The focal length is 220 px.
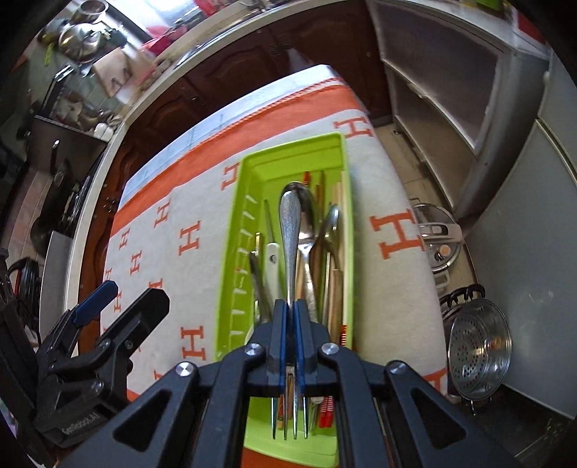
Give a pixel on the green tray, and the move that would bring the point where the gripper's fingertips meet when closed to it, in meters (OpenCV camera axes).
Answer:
[231,252], offset (-0.056, -0.032, 0.075)

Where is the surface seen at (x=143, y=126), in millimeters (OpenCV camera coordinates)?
(-655, -544, 717)

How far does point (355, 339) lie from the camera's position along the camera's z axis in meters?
0.17

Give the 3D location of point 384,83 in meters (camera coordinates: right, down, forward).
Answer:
(0.425, -0.734, 0.709)

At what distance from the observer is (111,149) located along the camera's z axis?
0.58m

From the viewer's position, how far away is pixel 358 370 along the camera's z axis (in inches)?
2.54

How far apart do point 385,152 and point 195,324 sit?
0.31 m

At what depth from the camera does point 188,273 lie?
0.28 metres

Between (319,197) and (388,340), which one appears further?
(319,197)

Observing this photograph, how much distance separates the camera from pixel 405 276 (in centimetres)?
17.2

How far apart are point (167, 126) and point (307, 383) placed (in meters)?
1.07

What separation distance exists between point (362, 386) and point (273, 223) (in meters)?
0.20

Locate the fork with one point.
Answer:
(290, 230)

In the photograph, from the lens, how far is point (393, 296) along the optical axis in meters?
0.17

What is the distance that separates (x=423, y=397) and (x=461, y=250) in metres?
0.84

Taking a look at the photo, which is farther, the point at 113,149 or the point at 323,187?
the point at 113,149

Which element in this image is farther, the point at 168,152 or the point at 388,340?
the point at 168,152

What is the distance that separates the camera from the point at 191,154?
38.0 centimetres

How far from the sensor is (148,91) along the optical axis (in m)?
0.66
